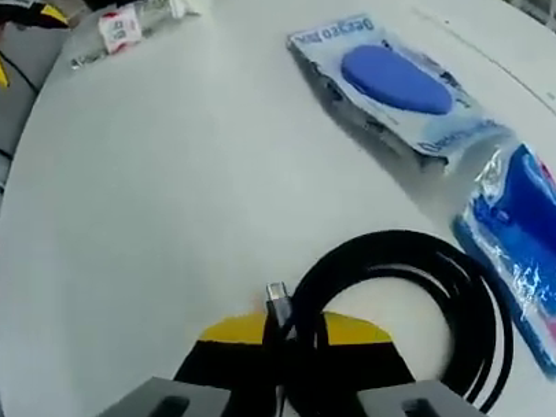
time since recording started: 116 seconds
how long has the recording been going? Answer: 116 seconds
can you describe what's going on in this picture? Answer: a gripper with yellow and black fingers is reaching over a white table, with a coiled black cable at its fingertips. a packet with a blue oval lid and a shiny blue plastic package lie on the right, and a clear bottle is near the top left.
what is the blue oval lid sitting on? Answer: it's on top of a soft plastic packet with printing on it.
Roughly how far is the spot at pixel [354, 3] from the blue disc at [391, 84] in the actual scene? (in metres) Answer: 0.273 m
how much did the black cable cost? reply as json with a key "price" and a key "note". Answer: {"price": null, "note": "can't tell the price from the photo"}
